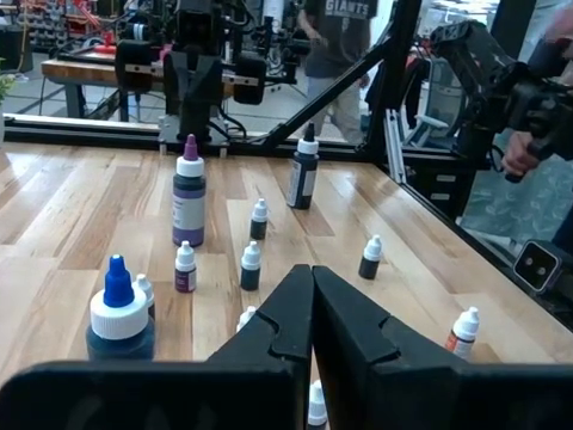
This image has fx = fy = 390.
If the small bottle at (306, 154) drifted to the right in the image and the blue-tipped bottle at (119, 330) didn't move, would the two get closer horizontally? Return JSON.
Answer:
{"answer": "no"}
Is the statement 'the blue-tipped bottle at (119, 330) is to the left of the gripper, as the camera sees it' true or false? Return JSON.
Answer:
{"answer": "true"}
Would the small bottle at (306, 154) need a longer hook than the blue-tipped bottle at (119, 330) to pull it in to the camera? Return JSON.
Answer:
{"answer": "yes"}
